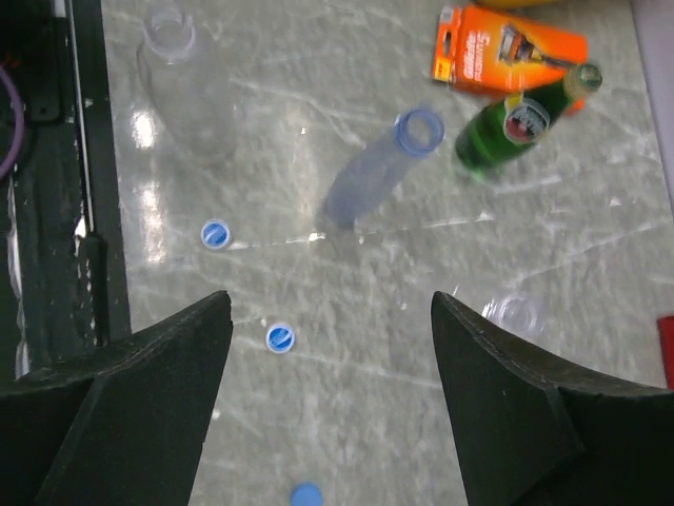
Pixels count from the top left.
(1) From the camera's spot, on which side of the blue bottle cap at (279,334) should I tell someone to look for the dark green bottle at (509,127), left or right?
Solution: right
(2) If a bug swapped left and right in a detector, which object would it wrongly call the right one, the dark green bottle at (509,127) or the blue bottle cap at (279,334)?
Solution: the blue bottle cap
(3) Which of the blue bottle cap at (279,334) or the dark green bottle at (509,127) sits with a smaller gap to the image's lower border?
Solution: the blue bottle cap
